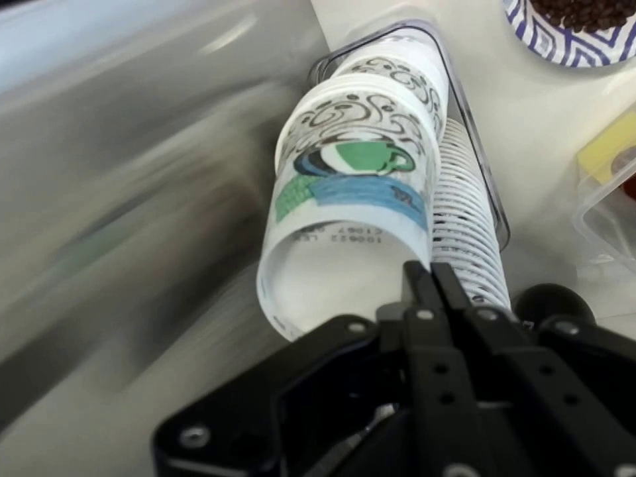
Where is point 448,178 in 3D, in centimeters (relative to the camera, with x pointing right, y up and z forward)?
(9.9, 4.5, 36.4)

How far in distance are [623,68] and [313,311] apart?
398 millimetres

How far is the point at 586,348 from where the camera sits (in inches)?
4.33

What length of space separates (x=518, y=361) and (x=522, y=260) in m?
0.493

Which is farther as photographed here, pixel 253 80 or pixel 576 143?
pixel 576 143

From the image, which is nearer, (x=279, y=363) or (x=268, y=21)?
(x=279, y=363)

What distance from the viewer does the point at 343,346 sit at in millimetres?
112

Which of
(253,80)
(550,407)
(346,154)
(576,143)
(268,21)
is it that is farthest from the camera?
(576,143)

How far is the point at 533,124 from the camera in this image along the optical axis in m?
0.458

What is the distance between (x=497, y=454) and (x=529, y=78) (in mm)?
427

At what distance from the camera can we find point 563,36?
0.392 m

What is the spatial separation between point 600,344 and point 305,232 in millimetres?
94

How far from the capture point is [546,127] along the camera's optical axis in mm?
456

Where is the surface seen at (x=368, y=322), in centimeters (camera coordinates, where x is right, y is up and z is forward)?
(1.3, -2.1, 12.2)

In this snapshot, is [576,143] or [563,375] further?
[576,143]

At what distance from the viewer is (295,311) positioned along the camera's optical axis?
177 mm

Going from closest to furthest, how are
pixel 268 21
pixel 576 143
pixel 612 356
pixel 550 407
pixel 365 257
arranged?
1. pixel 550 407
2. pixel 612 356
3. pixel 365 257
4. pixel 268 21
5. pixel 576 143

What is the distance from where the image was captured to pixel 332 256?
171 mm

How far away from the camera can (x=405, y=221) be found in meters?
0.167

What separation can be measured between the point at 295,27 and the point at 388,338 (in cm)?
33.7

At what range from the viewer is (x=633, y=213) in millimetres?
455

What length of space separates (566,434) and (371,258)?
0.322 ft

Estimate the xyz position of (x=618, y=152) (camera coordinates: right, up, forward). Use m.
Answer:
(0.252, 0.073, 0.400)
